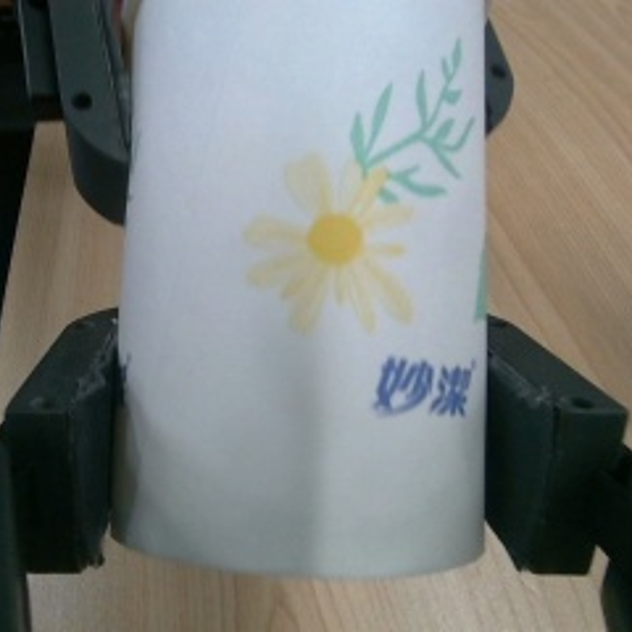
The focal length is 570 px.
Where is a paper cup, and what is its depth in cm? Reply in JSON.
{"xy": [298, 459], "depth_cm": 6.6}
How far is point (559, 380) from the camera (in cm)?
7.6
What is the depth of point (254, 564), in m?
0.066
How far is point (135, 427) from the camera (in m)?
0.074
